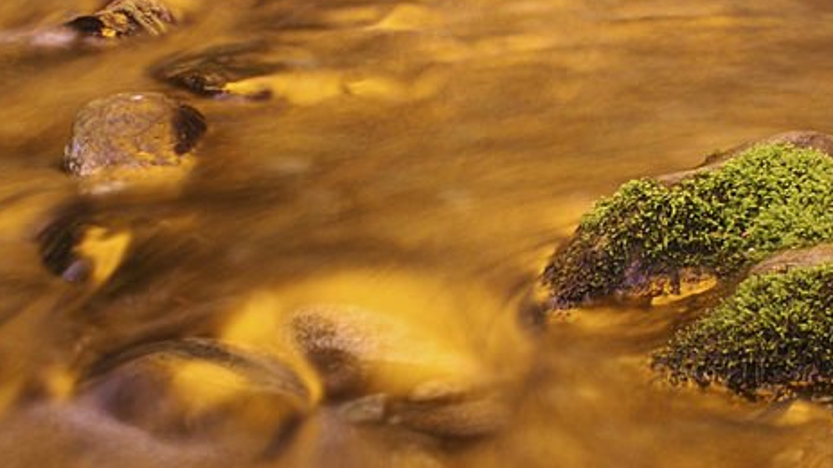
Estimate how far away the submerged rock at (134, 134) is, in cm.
285.7
